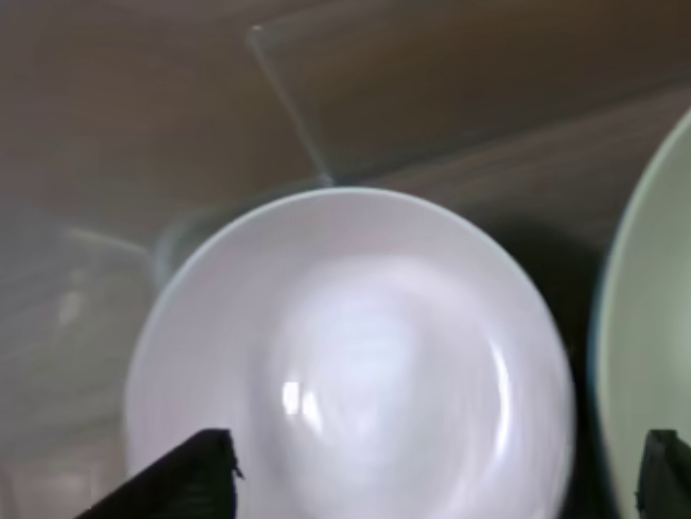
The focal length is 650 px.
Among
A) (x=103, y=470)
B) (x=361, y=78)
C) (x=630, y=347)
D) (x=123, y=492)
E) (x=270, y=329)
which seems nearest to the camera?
(x=123, y=492)

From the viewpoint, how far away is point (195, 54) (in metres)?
0.16

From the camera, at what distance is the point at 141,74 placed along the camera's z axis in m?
0.17

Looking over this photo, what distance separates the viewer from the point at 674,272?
15.9 centimetres

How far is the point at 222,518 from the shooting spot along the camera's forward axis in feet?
0.32

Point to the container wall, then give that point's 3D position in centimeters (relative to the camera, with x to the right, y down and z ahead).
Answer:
(103, 54), at (-5.6, -4.8, 15.8)

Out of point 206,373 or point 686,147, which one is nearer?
point 686,147

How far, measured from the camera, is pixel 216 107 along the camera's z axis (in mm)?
189

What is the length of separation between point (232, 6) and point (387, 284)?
9.6cm

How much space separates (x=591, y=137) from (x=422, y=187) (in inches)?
2.57

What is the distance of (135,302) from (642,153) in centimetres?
20.2

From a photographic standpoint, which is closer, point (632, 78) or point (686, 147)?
point (686, 147)

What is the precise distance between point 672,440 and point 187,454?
6.4 cm

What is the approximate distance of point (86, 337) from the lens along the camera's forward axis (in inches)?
10.65

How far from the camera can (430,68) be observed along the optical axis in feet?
0.62

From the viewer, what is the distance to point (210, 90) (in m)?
0.18

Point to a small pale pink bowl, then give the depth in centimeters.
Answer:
[351,369], 21.3 centimeters

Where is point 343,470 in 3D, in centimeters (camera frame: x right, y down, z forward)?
(0.0, 6.8, 21.2)

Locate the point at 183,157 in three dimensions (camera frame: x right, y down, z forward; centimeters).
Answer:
(-5.0, -3.3, 21.3)
